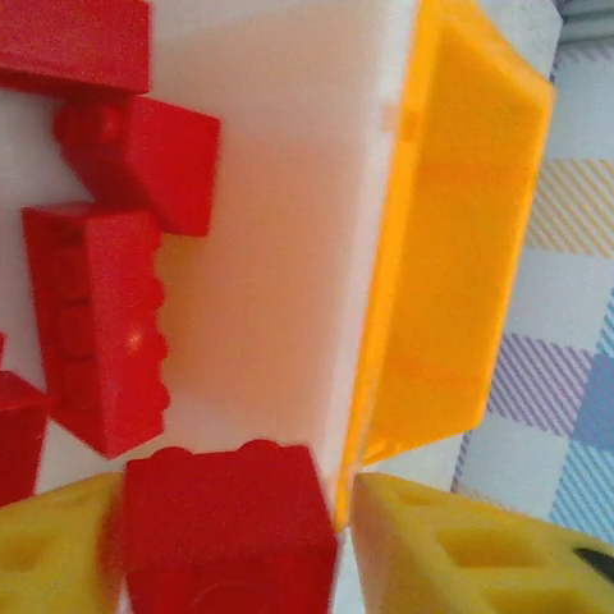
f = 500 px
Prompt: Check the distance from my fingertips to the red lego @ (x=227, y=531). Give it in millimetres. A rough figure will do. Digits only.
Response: 20

